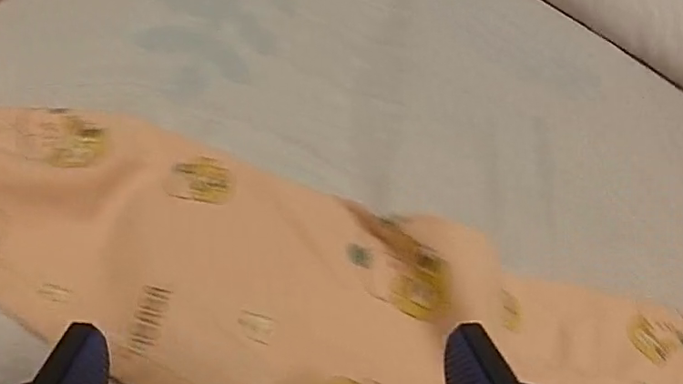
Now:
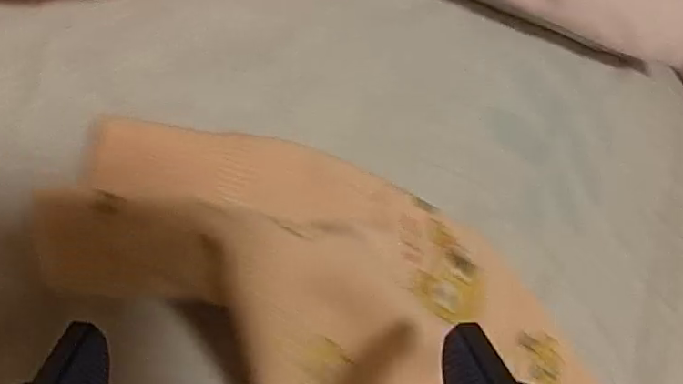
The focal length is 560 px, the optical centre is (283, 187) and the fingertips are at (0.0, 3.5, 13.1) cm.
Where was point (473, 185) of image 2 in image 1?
[119, 85]
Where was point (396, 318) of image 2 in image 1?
[36, 182]
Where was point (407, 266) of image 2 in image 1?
[44, 149]
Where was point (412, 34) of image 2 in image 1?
[65, 13]
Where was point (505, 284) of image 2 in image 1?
[147, 134]
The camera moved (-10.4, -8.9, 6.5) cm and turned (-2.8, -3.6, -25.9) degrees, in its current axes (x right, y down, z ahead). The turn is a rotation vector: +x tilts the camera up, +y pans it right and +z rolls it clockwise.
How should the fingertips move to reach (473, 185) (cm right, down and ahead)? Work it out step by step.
In image 1: (119, 85)
Lens distortion: small
Without the rotation = (119, 85) rotated by (2.8, 3.6, 25.9) degrees = (220, 5)
Disparity in x = 220 - 473 = -253 px
Pixels from centre = 220 - 283 = -63 px
Depth = (focal length * move right - pixels from centre * move ahead) / disparity = (560 * (-10.4) - (-63) * 6.5) / (-253) = (-5824 - (-409.5)) / (-253) = -5414.5 / (-253) = 21.4 cm
Right of the camera: about 7.5 cm
Down from the camera: about -0.1 cm
From the fingertips = (right, down, depth) - fingertips = (7.5, -0.1, 21.4) - (0.0, 3.5, 13.1) = (7.5, -3.6, 8.3) cm
Between the fingers? no
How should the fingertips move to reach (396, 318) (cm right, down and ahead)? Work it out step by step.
In image 1: (36, 182)
Lens distortion: too large to triangulate
Depth by eye: about 14.1 cm
Right of the camera = (x - centre x) * depth / focal length = (396 - 283) * 14.1 / 560 = 2.8 cm
Down from the camera = (y - centre y) * depth / focal length = (318 - 187) * 14.1 / 560 = 3.3 cm
From the fingertips = (right, down, depth) - fingertips = (2.8, 3.3, 14.1) - (0.0, 3.5, 13.1) = (2.8, -0.2, 1.0) cm
Between the fingers? maybe
